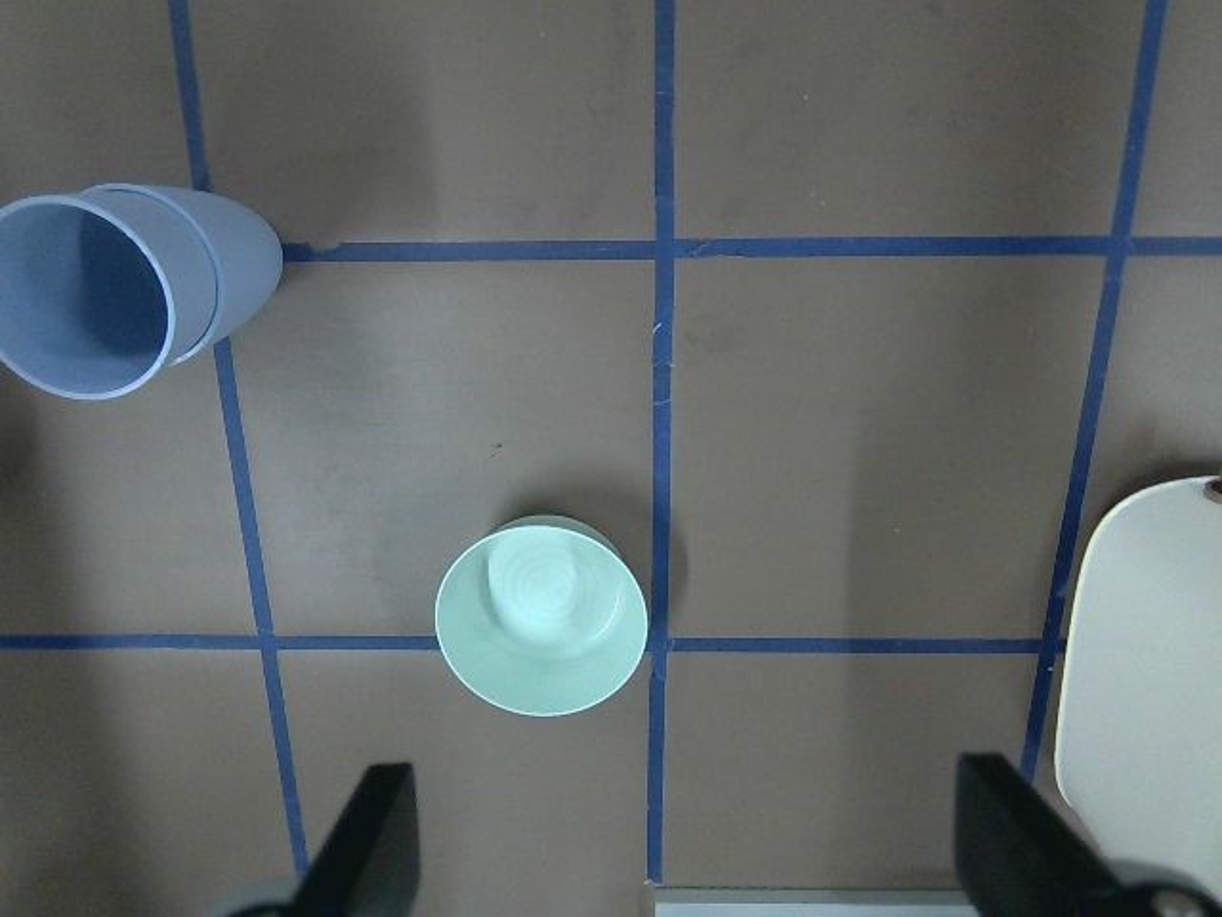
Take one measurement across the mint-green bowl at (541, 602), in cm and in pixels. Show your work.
Real span ≈ 11.3 cm
Opposite edges: (487, 538), (594, 703)
Span in pixels = sqrt((594 - 487)^2 + (703 - 538)^2) = 197 px
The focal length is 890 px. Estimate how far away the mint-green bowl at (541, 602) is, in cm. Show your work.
Distance = focal length * real span / span in pixels = 890 * 11.3 / 197 = 51.1 cm
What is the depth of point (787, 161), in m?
0.451
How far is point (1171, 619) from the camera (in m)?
0.514
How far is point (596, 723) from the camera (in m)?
0.564
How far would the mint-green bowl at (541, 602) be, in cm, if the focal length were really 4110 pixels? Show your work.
Distance = focal length * real span / span in pixels = 4110 * 11.3 / 197 = 235.8 cm
